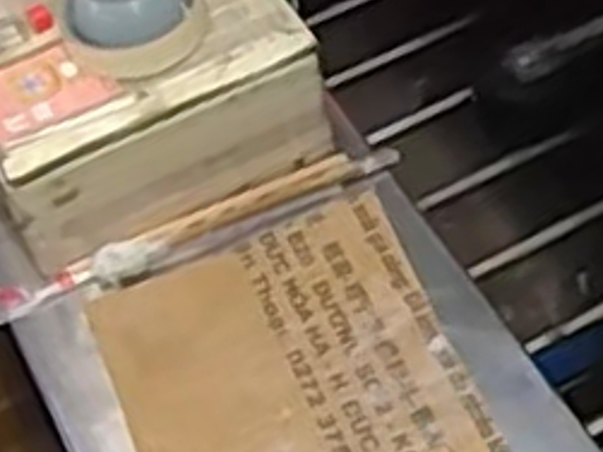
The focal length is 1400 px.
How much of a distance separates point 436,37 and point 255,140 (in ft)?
0.76

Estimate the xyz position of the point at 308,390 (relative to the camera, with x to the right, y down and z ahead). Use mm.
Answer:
(4, 88, 760)

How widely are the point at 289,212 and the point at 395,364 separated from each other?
0.14 meters

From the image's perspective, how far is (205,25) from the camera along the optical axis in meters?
0.82

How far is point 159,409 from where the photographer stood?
772 mm

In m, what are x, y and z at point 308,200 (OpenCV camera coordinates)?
(0.005, -0.016, 0.861)

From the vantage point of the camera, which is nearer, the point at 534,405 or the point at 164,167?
the point at 534,405

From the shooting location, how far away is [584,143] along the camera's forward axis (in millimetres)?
959

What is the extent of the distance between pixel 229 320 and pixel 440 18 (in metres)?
0.34

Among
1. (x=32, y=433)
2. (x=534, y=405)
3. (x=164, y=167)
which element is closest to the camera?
(x=534, y=405)

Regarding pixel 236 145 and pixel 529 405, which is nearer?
pixel 529 405

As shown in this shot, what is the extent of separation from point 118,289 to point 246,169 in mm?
104

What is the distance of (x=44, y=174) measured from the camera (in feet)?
2.57

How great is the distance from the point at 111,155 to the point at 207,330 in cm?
11.2

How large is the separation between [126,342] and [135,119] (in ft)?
0.41

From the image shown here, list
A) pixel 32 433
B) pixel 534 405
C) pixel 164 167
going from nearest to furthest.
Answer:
pixel 534 405, pixel 164 167, pixel 32 433

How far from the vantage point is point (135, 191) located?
828mm

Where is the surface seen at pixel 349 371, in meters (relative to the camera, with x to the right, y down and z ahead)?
(0.026, 0.079, 0.766)

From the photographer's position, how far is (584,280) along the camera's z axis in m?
1.00

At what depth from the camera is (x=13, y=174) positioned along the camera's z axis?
781mm

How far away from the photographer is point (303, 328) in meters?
0.79

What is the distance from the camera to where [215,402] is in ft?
2.51
